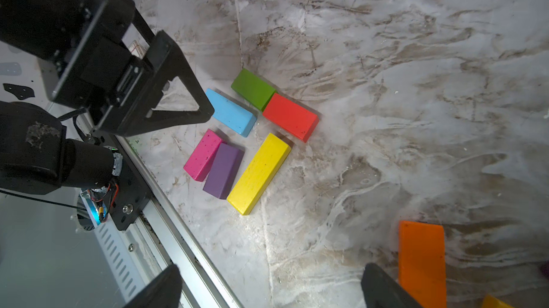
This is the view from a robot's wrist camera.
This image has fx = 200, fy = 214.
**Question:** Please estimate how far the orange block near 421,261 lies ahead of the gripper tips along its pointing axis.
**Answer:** 48 mm

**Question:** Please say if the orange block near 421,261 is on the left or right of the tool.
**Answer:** right

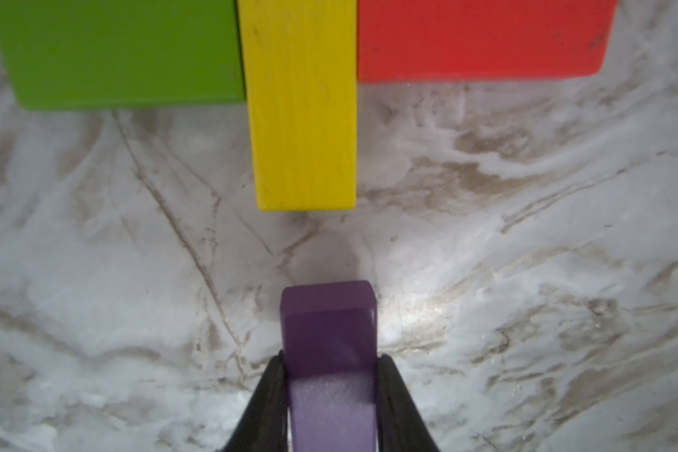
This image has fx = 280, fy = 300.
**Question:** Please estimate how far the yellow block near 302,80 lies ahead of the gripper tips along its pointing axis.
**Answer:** 15 mm

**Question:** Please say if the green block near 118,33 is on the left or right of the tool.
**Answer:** left

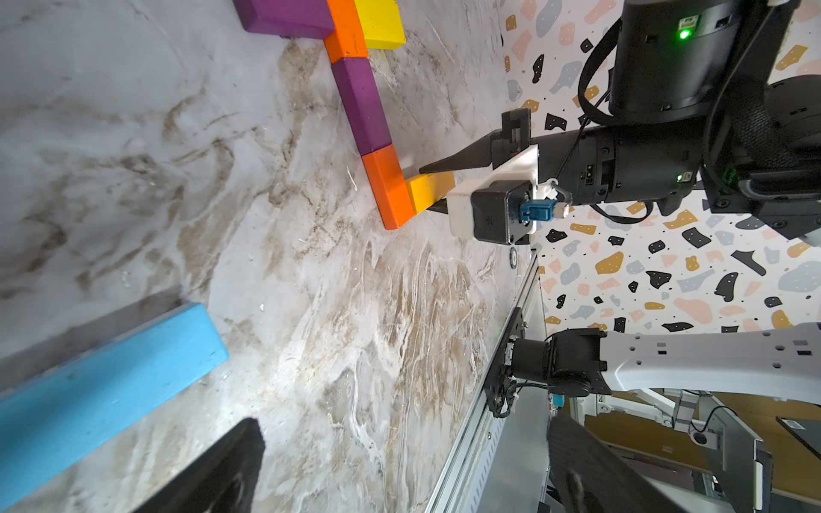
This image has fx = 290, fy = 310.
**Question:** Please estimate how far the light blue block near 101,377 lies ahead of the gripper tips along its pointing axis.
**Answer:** 13 mm

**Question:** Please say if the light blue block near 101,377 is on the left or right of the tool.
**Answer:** left

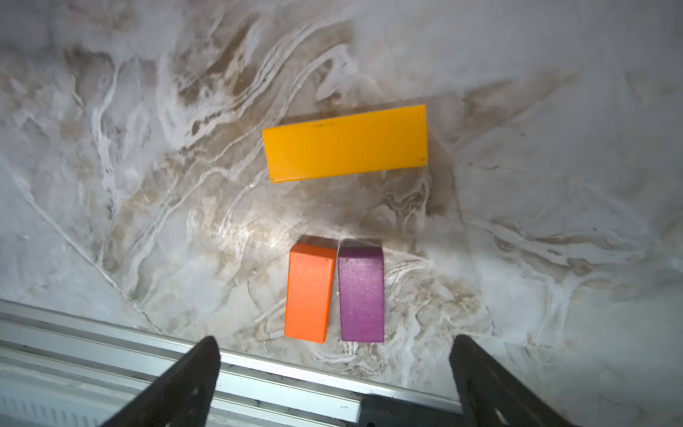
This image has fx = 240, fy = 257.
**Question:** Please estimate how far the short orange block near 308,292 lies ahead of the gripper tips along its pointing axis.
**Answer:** 56 mm

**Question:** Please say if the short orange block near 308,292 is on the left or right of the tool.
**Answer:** left

